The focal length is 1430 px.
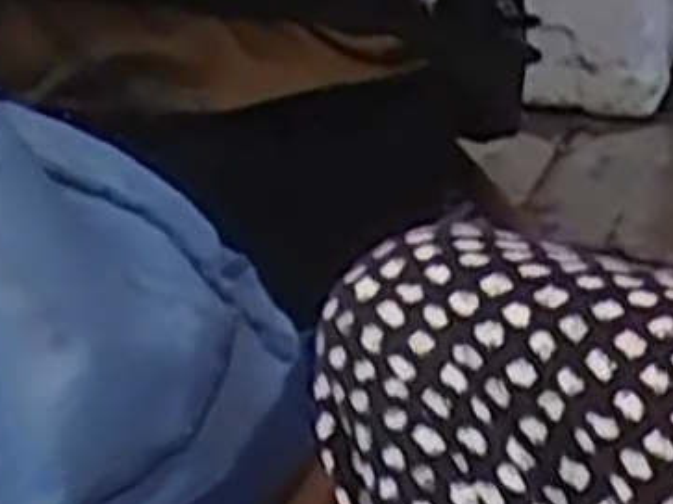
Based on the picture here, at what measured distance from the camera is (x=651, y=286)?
515 millimetres

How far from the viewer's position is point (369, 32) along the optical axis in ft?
2.532

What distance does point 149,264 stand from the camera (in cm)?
69.8

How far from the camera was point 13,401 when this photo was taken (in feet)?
2.137

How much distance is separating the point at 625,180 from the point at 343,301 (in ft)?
2.960

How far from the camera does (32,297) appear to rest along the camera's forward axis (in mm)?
665

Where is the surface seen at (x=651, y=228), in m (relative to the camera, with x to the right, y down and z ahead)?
(0.299, -0.022, 1.341)

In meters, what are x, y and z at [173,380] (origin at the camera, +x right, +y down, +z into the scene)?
(-0.075, 0.059, 0.670)

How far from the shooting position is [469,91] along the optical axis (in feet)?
2.842

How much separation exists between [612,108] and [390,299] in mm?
1027

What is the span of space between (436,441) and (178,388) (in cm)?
19.4

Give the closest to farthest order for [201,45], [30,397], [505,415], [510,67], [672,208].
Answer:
1. [505,415]
2. [30,397]
3. [201,45]
4. [510,67]
5. [672,208]

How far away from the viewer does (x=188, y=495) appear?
694mm

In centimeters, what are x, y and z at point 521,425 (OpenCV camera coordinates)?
(6.5, 6.1, 49.9)

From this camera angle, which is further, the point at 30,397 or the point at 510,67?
the point at 510,67

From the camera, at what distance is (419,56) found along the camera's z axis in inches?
31.35

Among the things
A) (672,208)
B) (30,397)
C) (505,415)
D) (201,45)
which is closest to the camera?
(505,415)

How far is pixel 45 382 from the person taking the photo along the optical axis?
653 mm

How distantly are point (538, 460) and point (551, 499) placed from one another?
0.014 meters

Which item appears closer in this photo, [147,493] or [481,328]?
[481,328]

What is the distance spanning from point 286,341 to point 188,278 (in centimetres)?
7.5

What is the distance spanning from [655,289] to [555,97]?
3.341ft
